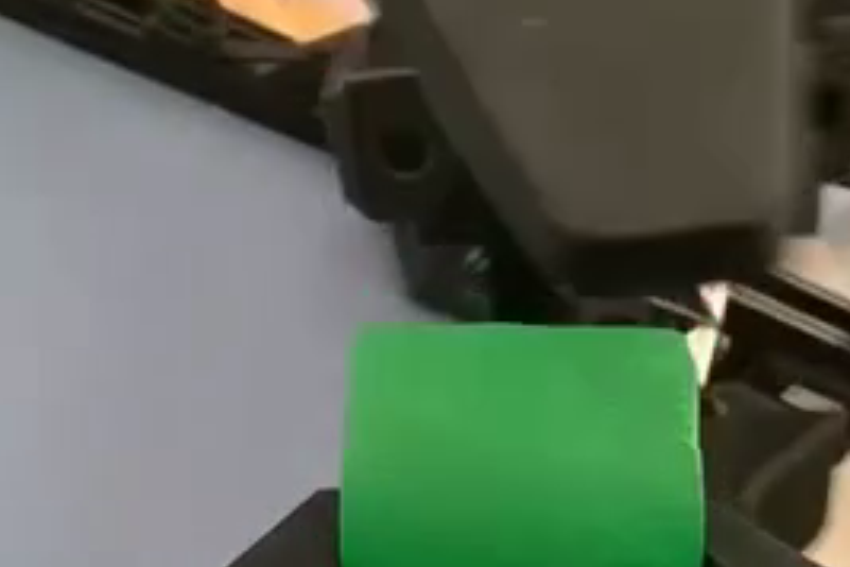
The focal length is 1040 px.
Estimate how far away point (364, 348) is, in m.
0.09
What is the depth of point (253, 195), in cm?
46.7
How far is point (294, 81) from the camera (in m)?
0.51
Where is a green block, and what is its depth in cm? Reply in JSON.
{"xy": [526, 498], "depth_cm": 8.6}
